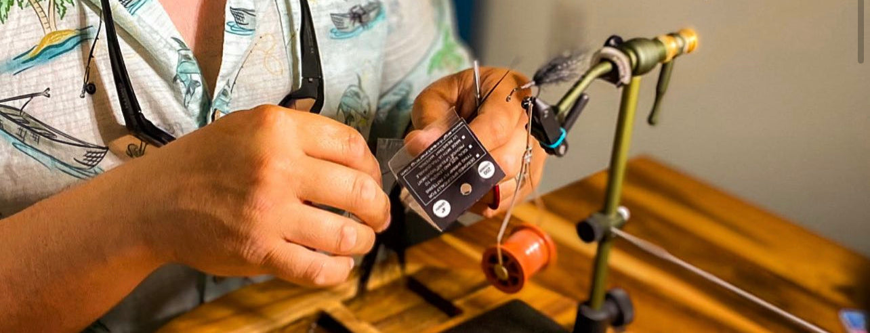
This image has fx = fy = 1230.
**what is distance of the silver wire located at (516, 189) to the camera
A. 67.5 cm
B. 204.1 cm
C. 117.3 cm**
A

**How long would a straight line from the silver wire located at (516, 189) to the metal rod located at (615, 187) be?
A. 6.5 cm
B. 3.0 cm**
A

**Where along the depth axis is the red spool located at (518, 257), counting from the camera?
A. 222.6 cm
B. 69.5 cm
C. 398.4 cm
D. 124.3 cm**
B

